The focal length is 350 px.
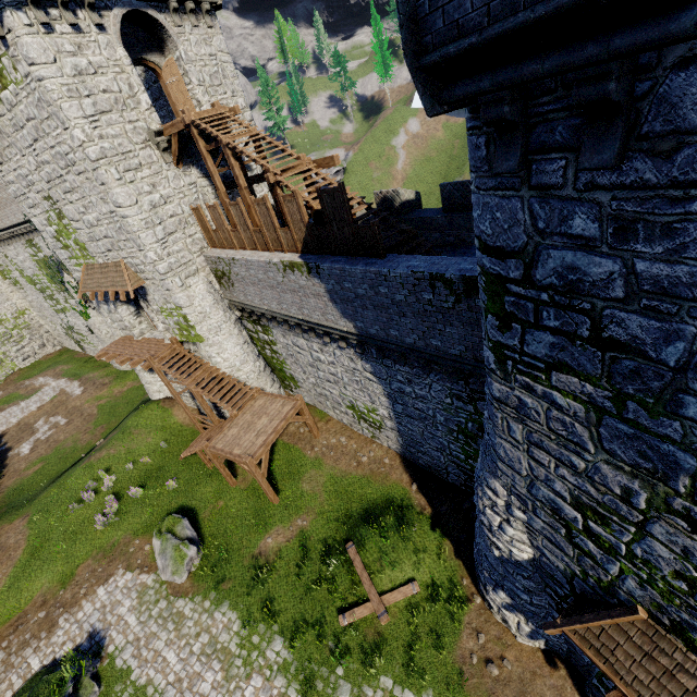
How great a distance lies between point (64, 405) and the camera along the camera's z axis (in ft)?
99.7

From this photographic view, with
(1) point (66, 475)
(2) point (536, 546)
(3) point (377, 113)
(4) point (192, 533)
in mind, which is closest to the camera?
(2) point (536, 546)

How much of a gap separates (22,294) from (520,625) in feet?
166

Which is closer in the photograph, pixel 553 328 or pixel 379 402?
pixel 553 328

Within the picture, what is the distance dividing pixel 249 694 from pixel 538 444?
494 inches

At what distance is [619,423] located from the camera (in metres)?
4.70

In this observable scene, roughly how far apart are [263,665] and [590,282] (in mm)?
15001

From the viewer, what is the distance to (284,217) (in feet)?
44.7

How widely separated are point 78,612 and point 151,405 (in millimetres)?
12480

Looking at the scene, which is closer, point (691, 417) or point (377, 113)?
point (691, 417)

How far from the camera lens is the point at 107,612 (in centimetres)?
1482

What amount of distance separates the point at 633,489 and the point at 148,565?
19064mm

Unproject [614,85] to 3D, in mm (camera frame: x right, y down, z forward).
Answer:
(2156, -2130, 2822)

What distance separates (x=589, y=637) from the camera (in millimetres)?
6758

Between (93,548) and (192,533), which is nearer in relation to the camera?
(192,533)

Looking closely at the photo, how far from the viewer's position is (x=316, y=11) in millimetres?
75875

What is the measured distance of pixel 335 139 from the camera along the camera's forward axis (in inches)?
2926

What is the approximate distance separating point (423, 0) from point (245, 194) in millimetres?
12547

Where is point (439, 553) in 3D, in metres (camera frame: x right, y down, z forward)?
(3.41, 7.69, 13.06)

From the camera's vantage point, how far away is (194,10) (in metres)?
16.5

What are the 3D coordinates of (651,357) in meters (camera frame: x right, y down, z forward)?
(3.42, 0.10, 3.93)

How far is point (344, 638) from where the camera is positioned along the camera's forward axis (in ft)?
38.2

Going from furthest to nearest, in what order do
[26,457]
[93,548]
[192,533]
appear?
[26,457] > [93,548] > [192,533]
